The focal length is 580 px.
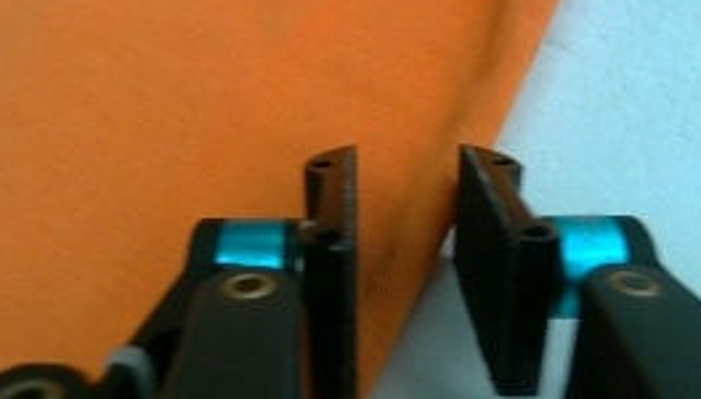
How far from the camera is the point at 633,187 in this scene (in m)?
0.118

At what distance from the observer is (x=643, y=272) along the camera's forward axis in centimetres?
7.2

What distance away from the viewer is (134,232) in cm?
12.1

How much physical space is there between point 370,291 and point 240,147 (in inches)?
1.85

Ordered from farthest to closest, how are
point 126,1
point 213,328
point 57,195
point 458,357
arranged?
1. point 126,1
2. point 57,195
3. point 458,357
4. point 213,328

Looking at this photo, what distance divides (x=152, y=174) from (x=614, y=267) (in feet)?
0.310

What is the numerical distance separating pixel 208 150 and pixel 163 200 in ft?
0.049

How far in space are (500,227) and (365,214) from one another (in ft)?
0.117

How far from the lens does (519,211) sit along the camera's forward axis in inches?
3.19

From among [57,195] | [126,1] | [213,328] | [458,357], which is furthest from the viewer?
[126,1]

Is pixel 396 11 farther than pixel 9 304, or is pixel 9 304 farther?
pixel 396 11

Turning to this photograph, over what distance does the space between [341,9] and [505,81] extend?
0.045 m

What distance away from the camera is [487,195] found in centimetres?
8.7

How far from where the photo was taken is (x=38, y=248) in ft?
0.394

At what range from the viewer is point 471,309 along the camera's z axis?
9.9 centimetres

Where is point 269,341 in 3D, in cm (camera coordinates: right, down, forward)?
(-0.9, 1.5, 6.2)

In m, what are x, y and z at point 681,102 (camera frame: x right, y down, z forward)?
(0.074, -0.021, 0.128)

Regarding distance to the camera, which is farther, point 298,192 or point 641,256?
point 298,192

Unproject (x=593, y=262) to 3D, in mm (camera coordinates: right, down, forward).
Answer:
(33, 8, 77)

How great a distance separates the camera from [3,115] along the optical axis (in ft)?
0.446

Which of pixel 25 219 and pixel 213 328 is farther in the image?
pixel 25 219

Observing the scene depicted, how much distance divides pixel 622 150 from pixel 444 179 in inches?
1.69

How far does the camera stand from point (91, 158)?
12.9 centimetres
